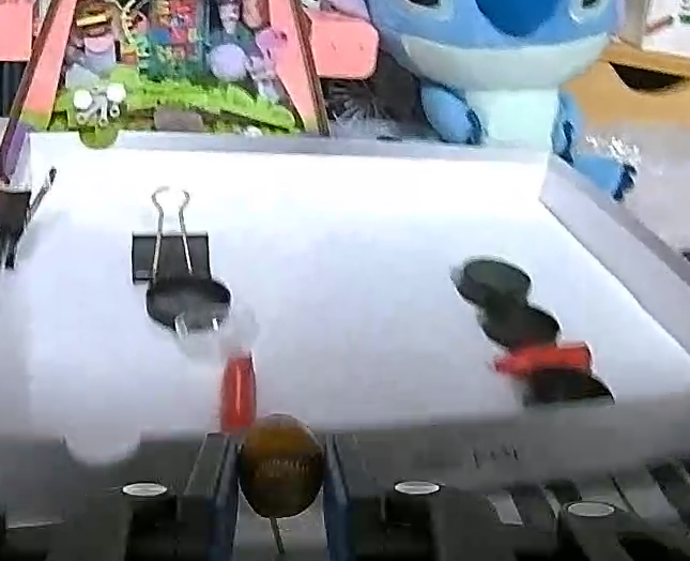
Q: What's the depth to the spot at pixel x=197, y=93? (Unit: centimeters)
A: 39.9
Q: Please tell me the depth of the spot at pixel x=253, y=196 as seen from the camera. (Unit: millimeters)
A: 399
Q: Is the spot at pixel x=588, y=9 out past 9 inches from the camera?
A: Yes
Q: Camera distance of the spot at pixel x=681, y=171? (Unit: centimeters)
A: 55.5
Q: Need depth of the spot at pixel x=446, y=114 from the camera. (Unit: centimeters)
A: 45.1
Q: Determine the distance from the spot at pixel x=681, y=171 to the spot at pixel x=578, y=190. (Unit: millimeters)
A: 175
